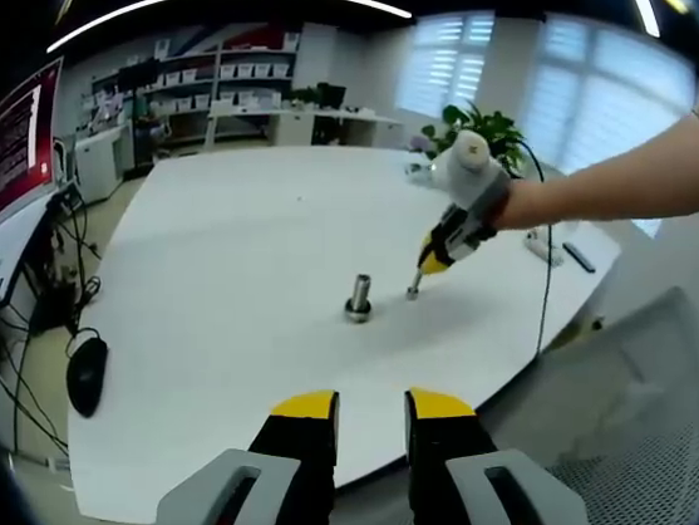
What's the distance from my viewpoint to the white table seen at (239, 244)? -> ~0.463m
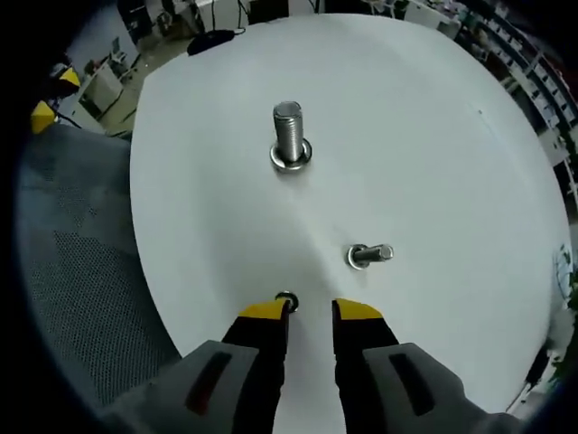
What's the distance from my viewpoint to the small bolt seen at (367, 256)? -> ~0.113m
